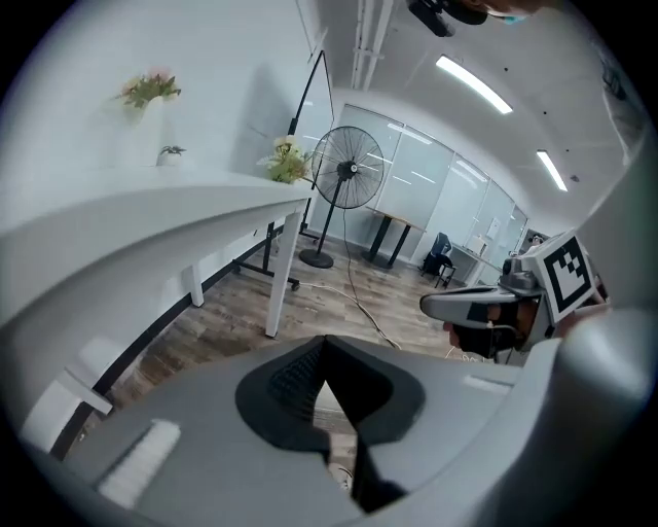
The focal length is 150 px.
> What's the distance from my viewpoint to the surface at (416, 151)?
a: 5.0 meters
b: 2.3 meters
b
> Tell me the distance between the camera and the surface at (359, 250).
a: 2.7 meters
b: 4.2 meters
a
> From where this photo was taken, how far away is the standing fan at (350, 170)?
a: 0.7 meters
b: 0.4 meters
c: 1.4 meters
c
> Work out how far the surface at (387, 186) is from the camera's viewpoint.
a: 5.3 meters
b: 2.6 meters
b
